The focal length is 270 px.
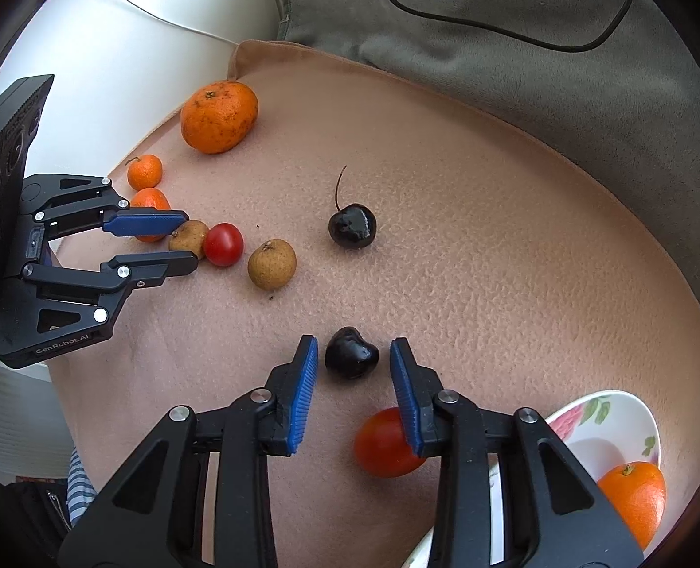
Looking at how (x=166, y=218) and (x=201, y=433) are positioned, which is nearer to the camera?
(x=201, y=433)

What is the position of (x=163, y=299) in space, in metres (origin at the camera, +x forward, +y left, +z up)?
(0.149, 0.122, -0.011)

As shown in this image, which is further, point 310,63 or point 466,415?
point 310,63

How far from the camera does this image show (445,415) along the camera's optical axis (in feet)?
0.240

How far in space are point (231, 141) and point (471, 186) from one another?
186 mm

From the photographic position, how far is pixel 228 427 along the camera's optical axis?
63 millimetres

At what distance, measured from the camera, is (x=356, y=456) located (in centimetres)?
9.8

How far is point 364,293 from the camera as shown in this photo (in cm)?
14.0

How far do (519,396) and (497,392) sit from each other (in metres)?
0.014

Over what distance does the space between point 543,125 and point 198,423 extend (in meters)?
0.248

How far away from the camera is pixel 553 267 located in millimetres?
131

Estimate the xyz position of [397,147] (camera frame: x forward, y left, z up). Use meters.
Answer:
(0.174, -0.033, 0.096)

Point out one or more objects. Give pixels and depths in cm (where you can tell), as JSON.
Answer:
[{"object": "red tomato", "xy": [384, 443], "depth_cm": 9.1}, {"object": "dark stemless cherry", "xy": [352, 359], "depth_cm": 11.4}, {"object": "flowered white bowl", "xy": [615, 412]}, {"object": "orange", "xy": [635, 499]}]

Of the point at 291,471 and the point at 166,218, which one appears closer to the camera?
the point at 291,471

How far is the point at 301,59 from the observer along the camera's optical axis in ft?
0.727

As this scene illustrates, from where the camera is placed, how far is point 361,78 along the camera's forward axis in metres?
0.210

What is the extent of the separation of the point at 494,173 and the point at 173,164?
0.275m

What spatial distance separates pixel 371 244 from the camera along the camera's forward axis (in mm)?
150
